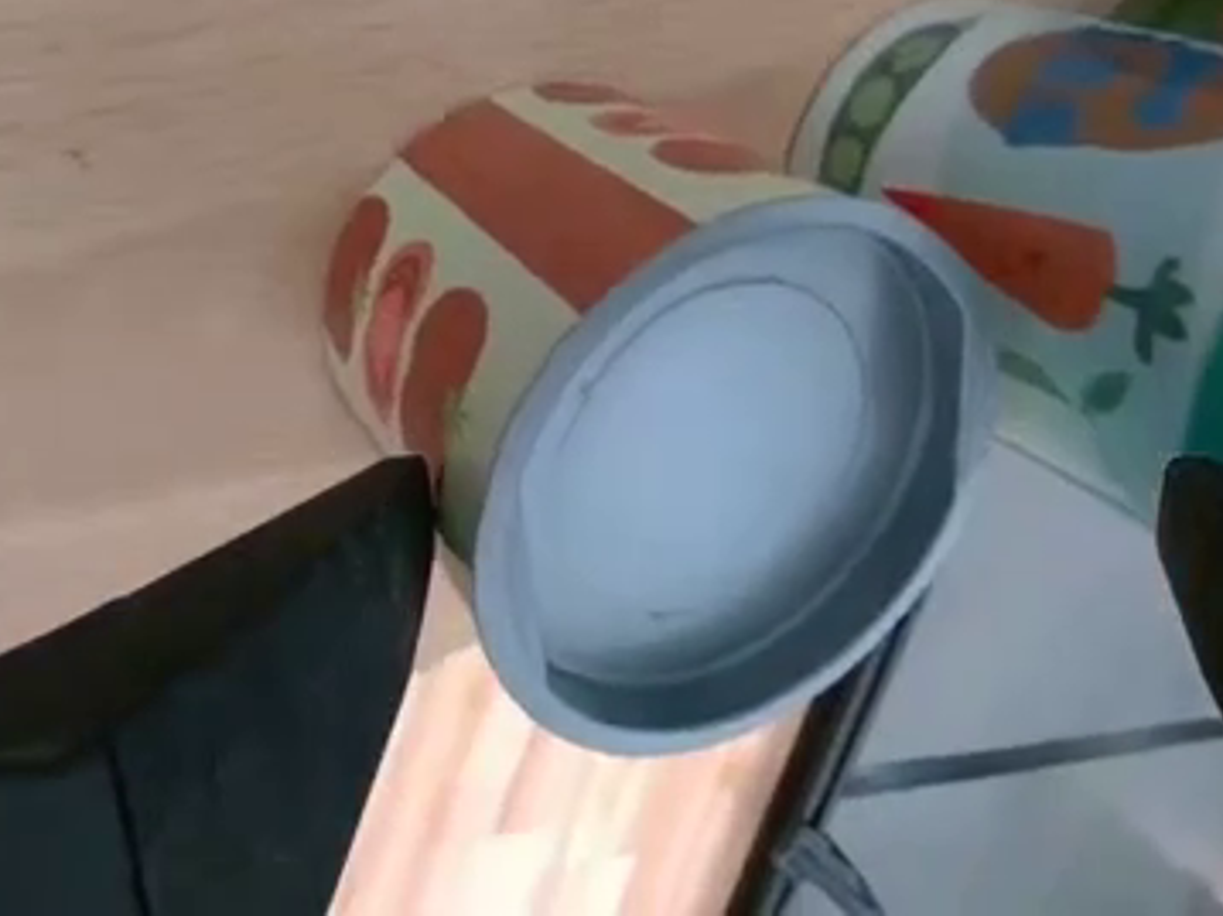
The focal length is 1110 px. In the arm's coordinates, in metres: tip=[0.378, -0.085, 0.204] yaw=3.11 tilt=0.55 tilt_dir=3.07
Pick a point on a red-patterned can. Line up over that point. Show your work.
Red-patterned can: at (654, 418)
Going straight down, the gripper lands at: (727, 430)
Error right in the image ≈ -0.009 m
Error up in the image ≈ 0.004 m
Image right, in the arm's axes = (cos(yaw), sin(yaw)) = (cos(3.11), sin(3.11)) = (-1.000, 0.032)
Image up, in the arm's axes = (-sin(yaw), cos(yaw)) = (-0.032, -1.000)
Move = error right × image right + error up × image up = -0.009 × (-1.000, 0.032) + 0.004 × (-0.032, -1.000) = (0.009, -0.004) m
Target = tip + move = (0.378, -0.085) + (0.009, -0.004) = (0.387, -0.089) m
Length of the move = √(0.009² + (-0.004)²) = 0.010 m
Lined up to begin with (within 0.02 m)? 0.010 < 0.02, so yes
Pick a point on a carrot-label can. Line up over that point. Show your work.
Carrot-label can: at (1129, 302)
Going straight down, the gripper lands at: (727, 430)
Error right in the image ≈ 0.044 m
Error up in the image ≈ 0.011 m
Image right, in the arm's axes = (cos(yaw), sin(yaw)) = (cos(3.11), sin(3.11)) = (-1.000, 0.032)
Image up, in the arm's axes = (-sin(yaw), cos(yaw)) = (-0.032, -1.000)
Move = error right × image right + error up × image up = 0.044 × (-1.000, 0.032) + 0.011 × (-0.032, -1.000) = (-0.044, -0.010) m
Target = tip + move = (0.378, -0.085) + (-0.044, -0.010) = (0.334, -0.095) m
Length of the move = √((-0.044)² + (-0.010)²) = 0.045 m
Lined up to begin with (within 0.02 m)? 0.045 ≥ 0.02, so no
